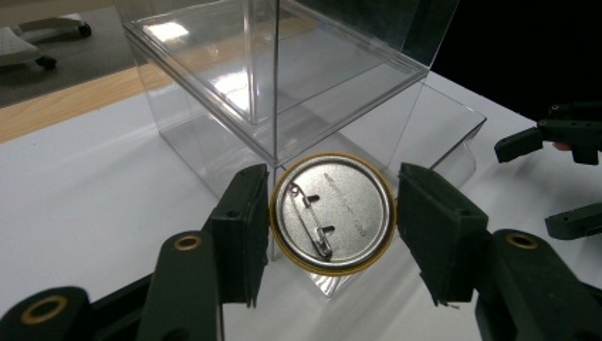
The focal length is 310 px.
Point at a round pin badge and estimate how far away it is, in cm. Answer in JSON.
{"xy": [334, 212], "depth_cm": 9.1}
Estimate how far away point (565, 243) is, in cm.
26.9
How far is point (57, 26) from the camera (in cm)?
176.9
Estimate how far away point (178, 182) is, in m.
0.285
